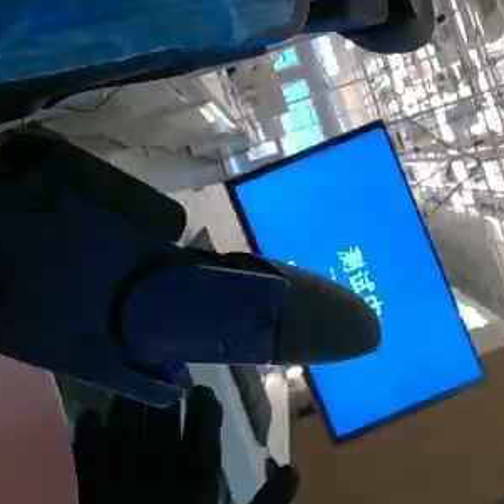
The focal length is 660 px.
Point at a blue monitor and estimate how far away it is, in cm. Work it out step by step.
Pixel: (330, 210)
Endpoints: (303, 152), (411, 408)
Size in the image = √((411 - 303)² + (408 - 152)²) = 278 px
True size ≈ 55.4 cm
Depth = focal length × true size / size in the image = 660 × 55.4 / 278 = 131.5 cm
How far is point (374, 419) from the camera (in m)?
1.296
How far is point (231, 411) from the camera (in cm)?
110.2
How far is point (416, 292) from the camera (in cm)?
132.0
